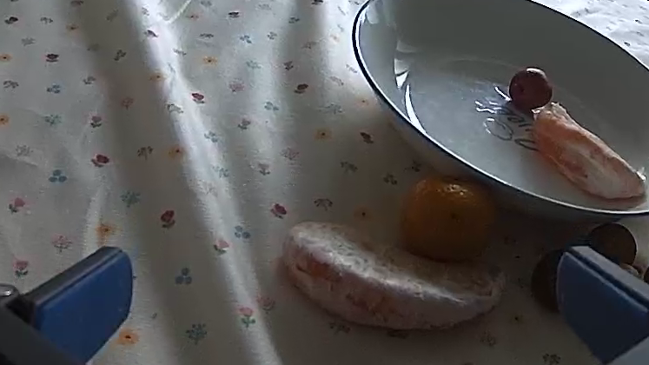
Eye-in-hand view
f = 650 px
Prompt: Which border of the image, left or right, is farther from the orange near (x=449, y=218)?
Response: Left

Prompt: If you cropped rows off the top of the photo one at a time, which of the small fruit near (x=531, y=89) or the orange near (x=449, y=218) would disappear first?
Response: The small fruit

